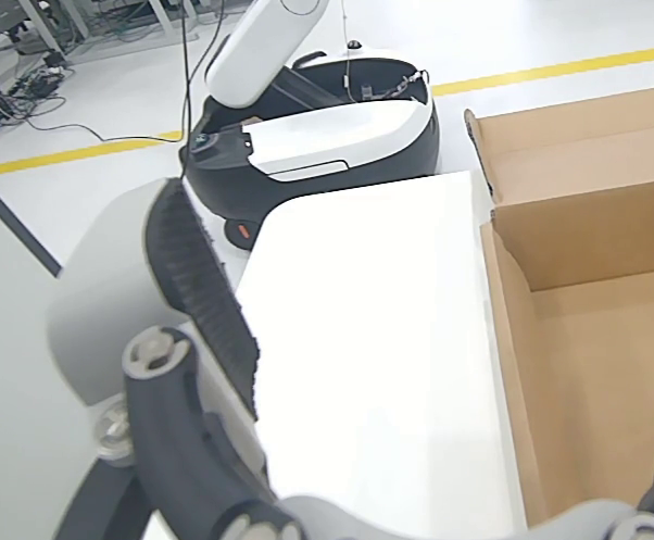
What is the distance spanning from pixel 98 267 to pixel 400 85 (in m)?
1.488

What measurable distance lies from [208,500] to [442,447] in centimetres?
24.1

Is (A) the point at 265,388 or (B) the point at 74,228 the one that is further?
(B) the point at 74,228

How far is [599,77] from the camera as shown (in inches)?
68.06

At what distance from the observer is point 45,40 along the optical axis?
3566mm

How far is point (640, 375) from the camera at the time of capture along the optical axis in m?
0.266

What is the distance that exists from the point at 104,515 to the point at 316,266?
339 mm

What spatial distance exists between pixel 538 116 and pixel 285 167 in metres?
0.913

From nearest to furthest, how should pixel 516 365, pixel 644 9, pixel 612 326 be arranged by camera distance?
pixel 516 365, pixel 612 326, pixel 644 9

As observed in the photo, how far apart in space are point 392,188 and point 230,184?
1.012 metres

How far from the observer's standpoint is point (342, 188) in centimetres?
135.8

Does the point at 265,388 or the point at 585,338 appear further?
the point at 265,388

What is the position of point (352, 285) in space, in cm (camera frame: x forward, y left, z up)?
(39.6, -1.9, -1.1)

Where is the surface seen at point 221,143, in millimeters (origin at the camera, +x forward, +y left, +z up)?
(1437, 277, 334)

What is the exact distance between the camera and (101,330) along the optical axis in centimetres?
9.6

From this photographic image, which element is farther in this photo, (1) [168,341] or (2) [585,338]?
(2) [585,338]

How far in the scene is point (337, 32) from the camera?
267.0cm

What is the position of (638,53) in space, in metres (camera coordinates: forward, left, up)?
(1.753, -1.199, 0.842)

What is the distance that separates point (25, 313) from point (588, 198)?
0.518 m

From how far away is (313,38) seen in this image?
2.630m

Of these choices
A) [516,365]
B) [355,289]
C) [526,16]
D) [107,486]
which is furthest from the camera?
[526,16]

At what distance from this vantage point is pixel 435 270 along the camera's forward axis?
1.249 ft

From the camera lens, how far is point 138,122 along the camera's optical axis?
2.593 metres
